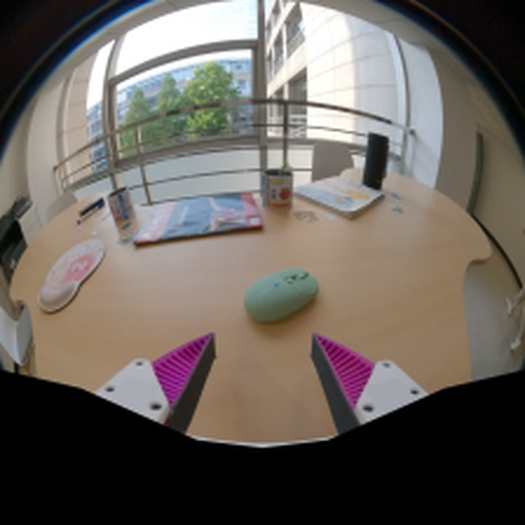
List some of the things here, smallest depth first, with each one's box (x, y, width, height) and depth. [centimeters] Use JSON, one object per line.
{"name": "green computer mouse", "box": [244, 267, 75, 54], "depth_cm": 23.2}
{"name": "white printed can", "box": [262, 169, 31, 40], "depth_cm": 43.4}
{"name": "magazine", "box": [134, 192, 128, 52], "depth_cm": 44.0}
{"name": "white printed can", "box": [108, 188, 28, 53], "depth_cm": 44.4}
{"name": "magazine", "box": [293, 176, 91, 42], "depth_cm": 51.3}
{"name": "black cylindrical speaker", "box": [363, 134, 26, 56], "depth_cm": 53.7}
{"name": "white chair", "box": [312, 143, 42, 40], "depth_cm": 125.2}

